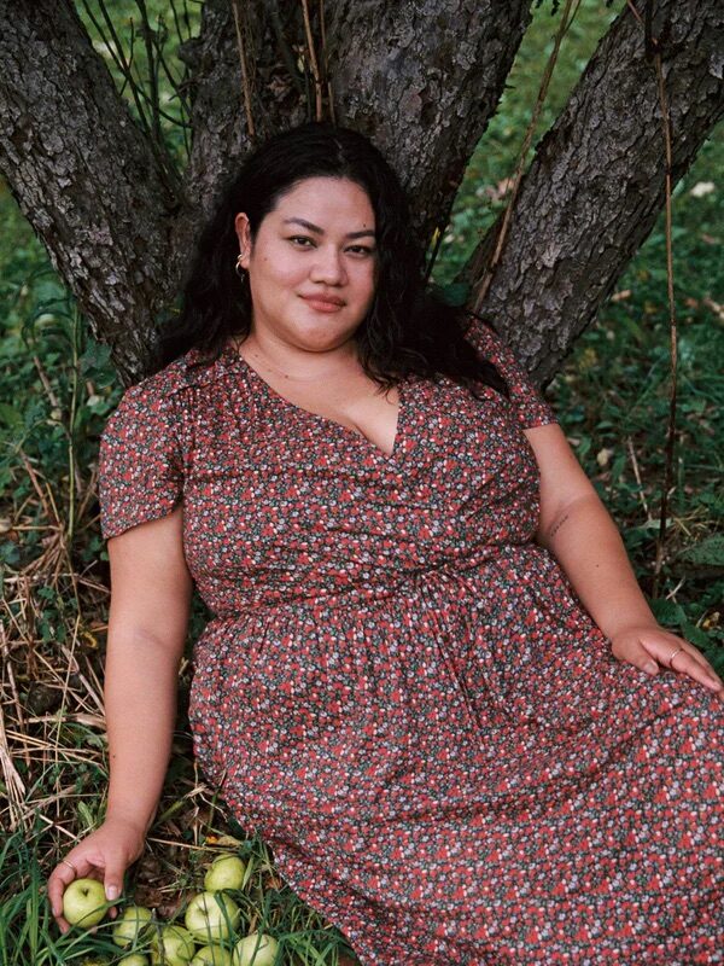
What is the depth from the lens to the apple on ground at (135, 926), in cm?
225.2
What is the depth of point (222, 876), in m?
2.398
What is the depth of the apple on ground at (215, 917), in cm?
229.3
